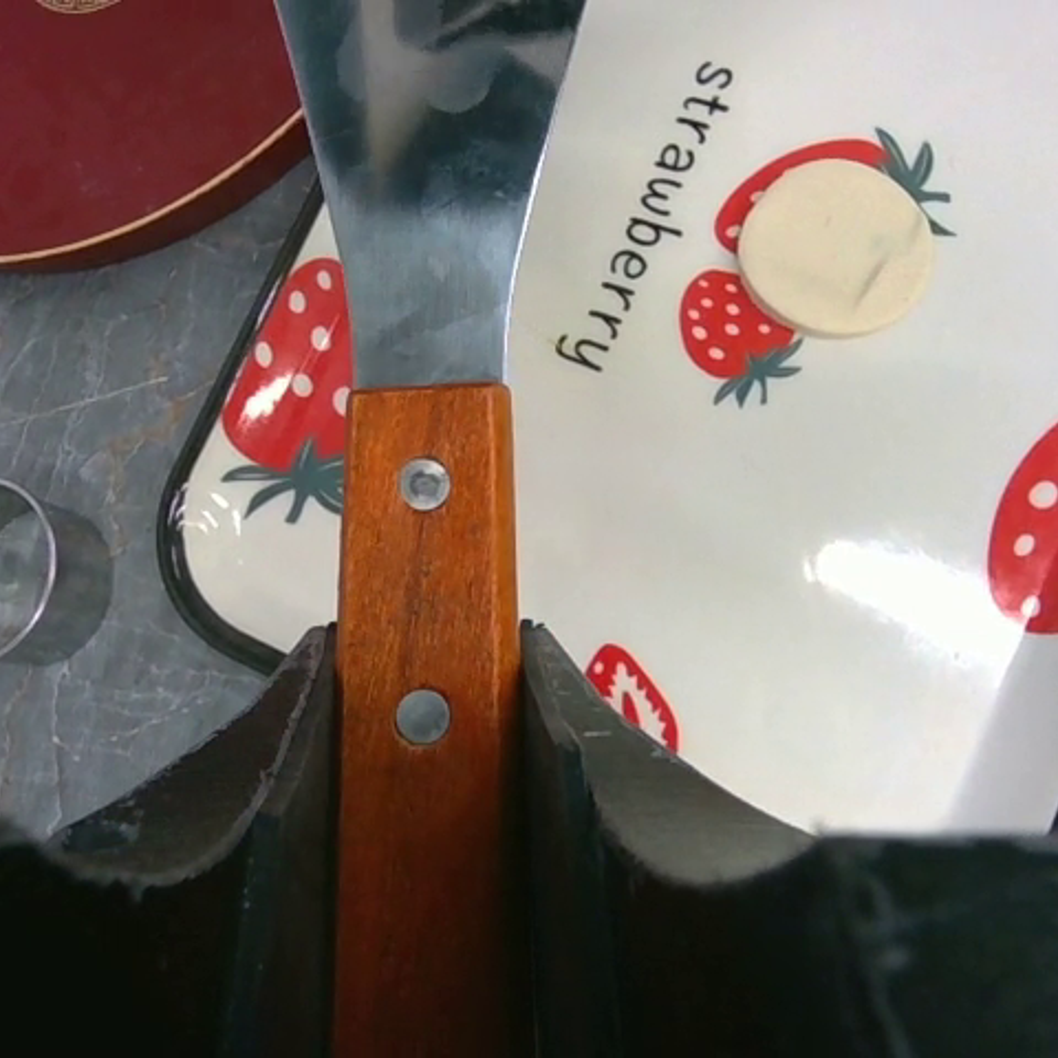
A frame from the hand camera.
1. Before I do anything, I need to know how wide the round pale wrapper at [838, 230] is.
5.4 centimetres
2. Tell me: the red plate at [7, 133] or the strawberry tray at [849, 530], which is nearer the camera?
the strawberry tray
